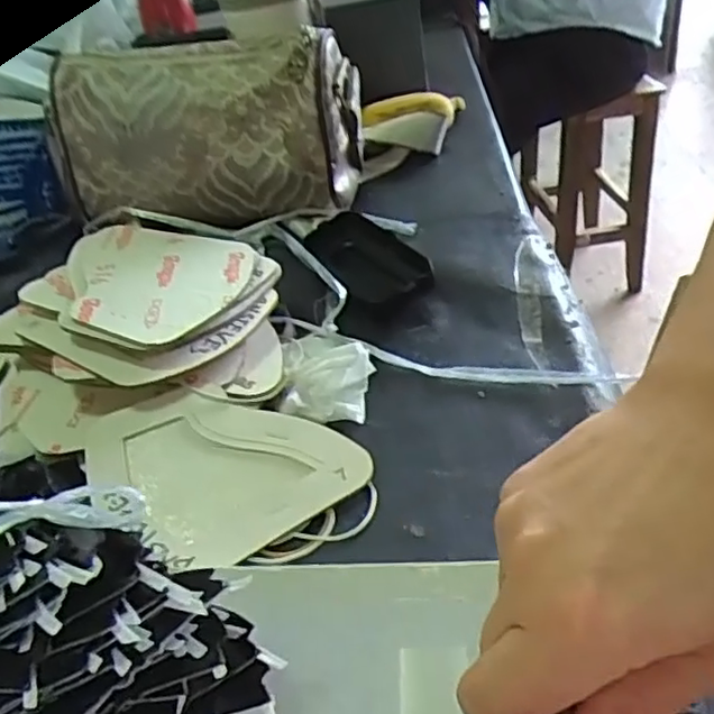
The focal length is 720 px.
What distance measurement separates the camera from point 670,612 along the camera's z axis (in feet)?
0.592

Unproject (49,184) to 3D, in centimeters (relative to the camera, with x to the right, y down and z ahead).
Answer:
(-26.1, -14.6, 61.3)

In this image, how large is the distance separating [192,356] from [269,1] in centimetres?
42.9

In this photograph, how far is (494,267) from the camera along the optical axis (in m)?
0.515

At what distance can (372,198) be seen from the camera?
0.614 m

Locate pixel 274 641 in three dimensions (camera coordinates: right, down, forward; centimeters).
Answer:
(-3.2, 11.1, 28.1)

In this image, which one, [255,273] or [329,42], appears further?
[329,42]

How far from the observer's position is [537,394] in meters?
0.413

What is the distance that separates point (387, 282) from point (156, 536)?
235 millimetres

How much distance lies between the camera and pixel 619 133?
2399 mm

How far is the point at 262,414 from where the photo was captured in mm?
396

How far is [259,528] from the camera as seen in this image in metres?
0.354

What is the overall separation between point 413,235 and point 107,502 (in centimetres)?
30.4

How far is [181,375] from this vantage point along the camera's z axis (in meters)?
0.414

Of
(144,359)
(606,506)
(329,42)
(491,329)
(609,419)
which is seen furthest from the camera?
(329,42)

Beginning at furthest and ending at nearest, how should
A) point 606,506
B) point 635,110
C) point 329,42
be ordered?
point 635,110 → point 329,42 → point 606,506

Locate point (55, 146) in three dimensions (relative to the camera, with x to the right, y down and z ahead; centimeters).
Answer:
(-24.5, -17.1, 58.6)

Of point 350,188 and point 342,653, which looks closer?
point 342,653

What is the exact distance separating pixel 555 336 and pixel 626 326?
1344mm

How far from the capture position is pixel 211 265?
0.466 metres

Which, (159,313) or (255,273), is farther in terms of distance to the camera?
(255,273)

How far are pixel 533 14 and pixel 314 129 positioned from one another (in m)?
1.325

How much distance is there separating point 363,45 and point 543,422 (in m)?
0.628
